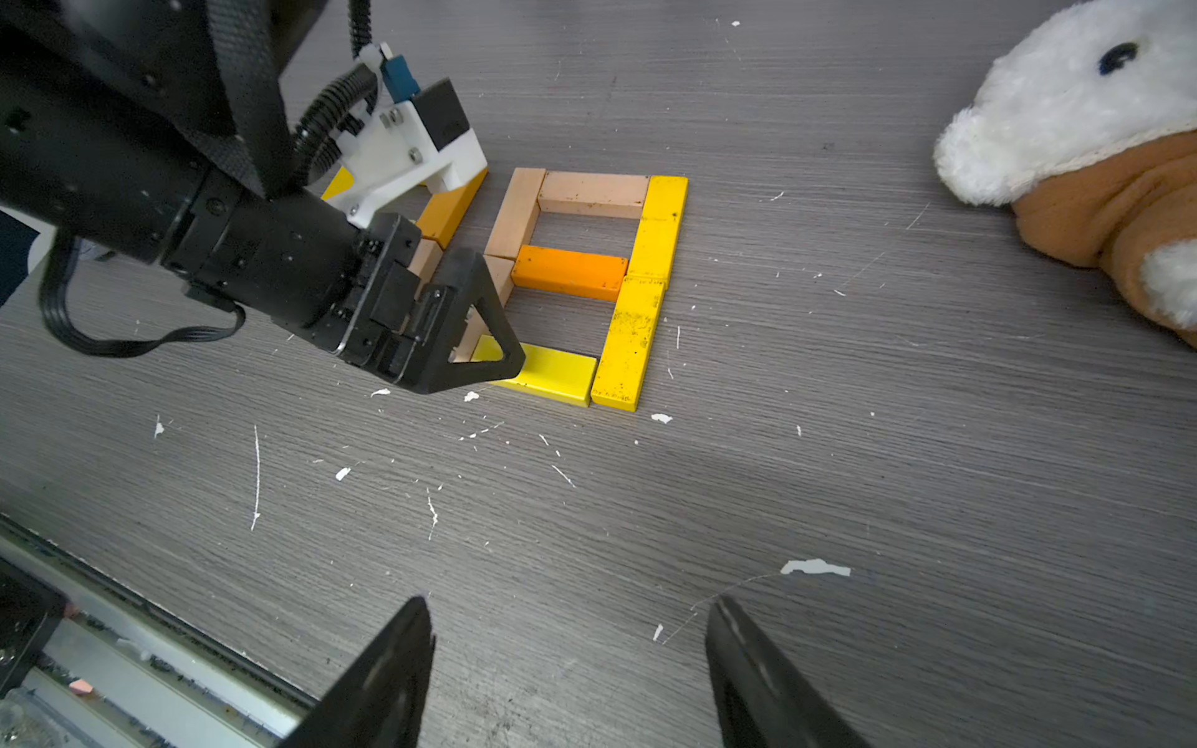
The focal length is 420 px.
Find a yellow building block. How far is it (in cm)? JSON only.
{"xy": [446, 209], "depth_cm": 35.5}
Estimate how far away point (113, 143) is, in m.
0.13
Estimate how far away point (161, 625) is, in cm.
28.6
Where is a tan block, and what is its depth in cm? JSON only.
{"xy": [608, 196], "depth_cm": 32.3}
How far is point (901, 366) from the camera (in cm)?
24.6
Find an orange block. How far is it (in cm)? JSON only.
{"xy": [558, 271], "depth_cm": 30.8}
